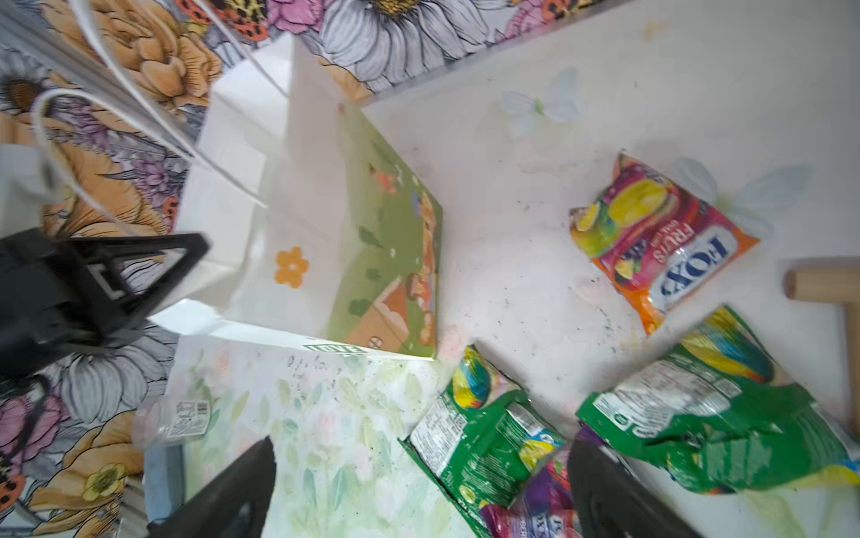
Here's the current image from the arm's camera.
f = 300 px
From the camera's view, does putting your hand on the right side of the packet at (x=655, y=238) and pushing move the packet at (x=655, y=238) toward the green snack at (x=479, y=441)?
yes

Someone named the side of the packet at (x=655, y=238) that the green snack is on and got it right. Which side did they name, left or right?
left

